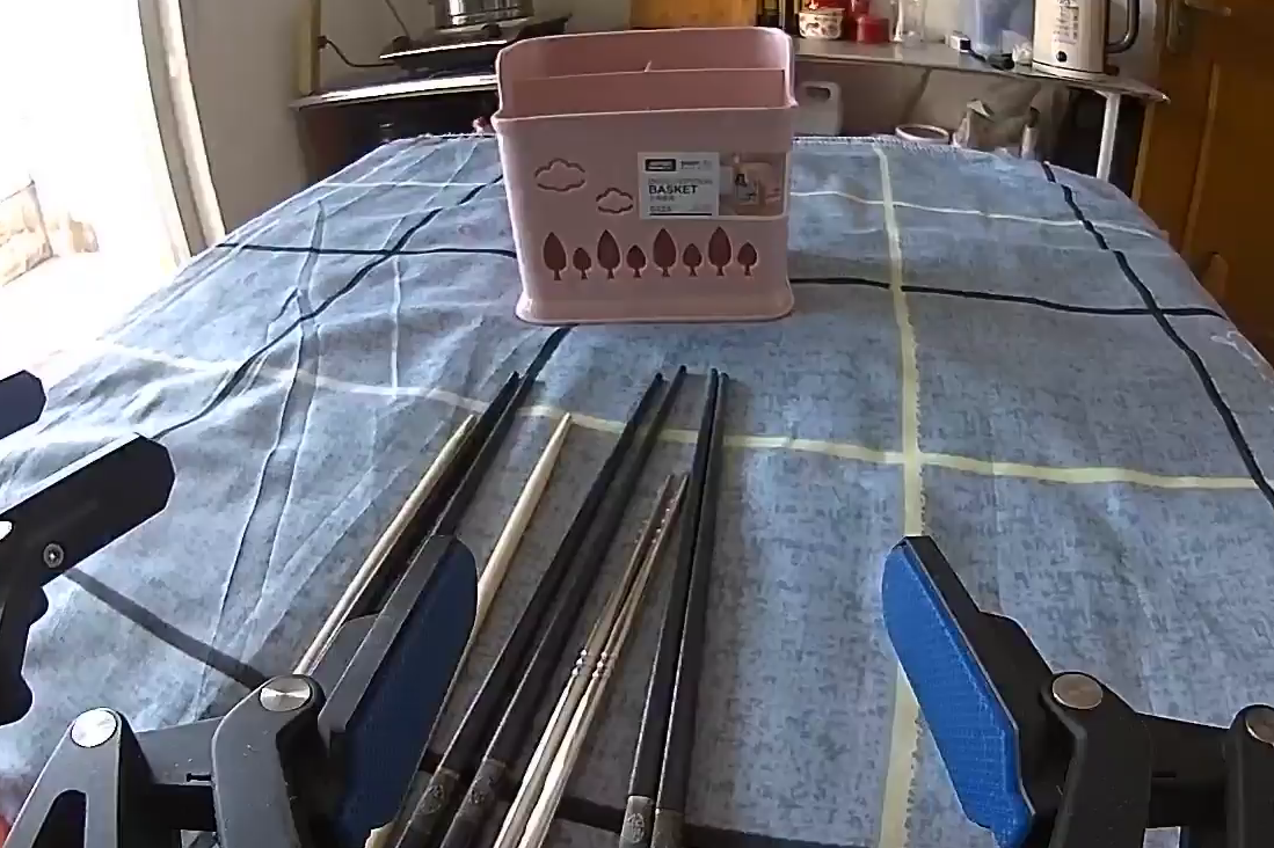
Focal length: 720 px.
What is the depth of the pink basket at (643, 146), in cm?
34.3
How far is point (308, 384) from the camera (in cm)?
31.7
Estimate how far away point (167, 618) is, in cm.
19.0
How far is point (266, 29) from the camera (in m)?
1.241
